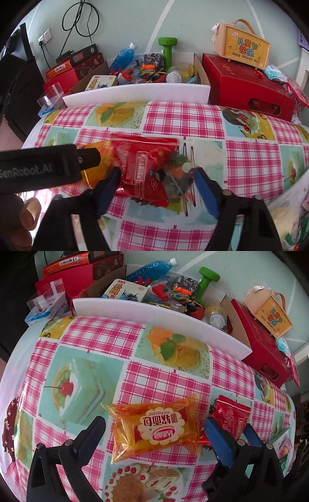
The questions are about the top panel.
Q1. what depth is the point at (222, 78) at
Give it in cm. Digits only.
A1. 23

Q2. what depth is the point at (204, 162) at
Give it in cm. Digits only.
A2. 15

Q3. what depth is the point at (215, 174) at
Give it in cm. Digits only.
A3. 14

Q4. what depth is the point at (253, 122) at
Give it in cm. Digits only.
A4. 16

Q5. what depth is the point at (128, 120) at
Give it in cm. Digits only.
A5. 19

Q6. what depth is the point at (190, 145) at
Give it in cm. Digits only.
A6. 16

